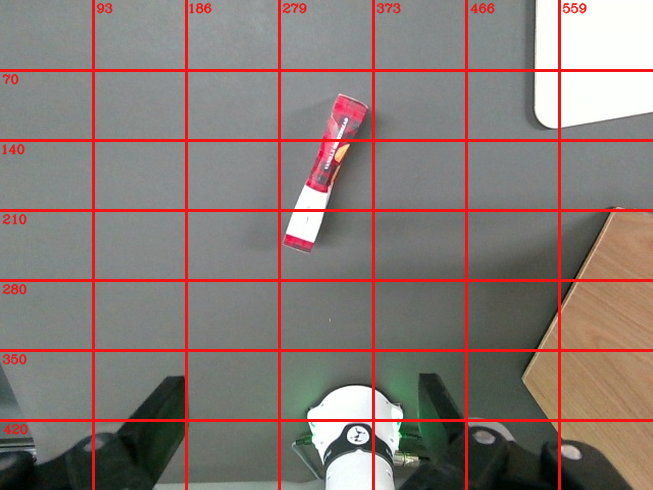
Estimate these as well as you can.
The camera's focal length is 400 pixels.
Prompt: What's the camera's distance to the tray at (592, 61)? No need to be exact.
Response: 546 millimeters.

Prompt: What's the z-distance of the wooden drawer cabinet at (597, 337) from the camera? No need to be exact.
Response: 587 millimeters.

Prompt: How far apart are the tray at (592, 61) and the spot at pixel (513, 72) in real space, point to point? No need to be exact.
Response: 104 millimeters.

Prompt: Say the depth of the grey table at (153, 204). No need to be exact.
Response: 636 millimeters.

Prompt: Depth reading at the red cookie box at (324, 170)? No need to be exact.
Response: 521 millimeters.

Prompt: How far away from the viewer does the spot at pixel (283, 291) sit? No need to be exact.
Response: 692 millimeters.

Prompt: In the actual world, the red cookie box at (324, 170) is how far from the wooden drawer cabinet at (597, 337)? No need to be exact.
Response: 474 millimeters.

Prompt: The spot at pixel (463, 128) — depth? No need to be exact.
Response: 588 millimeters.

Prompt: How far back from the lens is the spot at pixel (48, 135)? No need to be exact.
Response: 597 millimeters.

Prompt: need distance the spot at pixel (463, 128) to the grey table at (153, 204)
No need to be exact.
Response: 498 millimeters.

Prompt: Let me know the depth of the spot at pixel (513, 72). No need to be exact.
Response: 559 millimeters.

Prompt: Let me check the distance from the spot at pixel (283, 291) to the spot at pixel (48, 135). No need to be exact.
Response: 435 millimeters.

